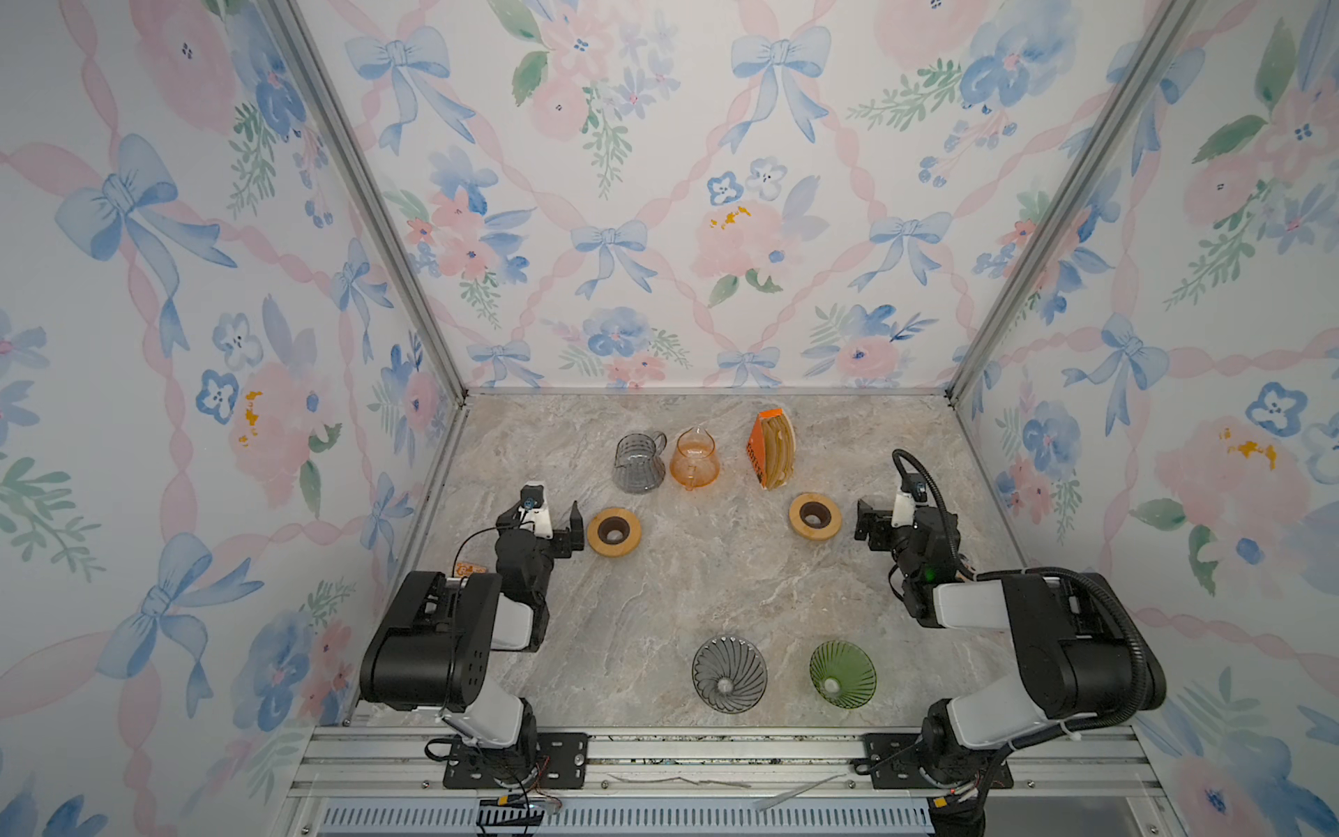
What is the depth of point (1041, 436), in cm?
99.9
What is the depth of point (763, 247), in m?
1.020
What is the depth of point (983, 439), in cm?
120.4
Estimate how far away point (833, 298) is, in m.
1.103
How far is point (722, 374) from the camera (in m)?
1.257
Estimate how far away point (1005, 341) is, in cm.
112.8
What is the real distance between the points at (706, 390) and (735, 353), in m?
0.124
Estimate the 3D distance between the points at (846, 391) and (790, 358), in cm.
18.5
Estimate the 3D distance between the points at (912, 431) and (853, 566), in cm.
39.7
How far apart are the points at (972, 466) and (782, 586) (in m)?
0.518
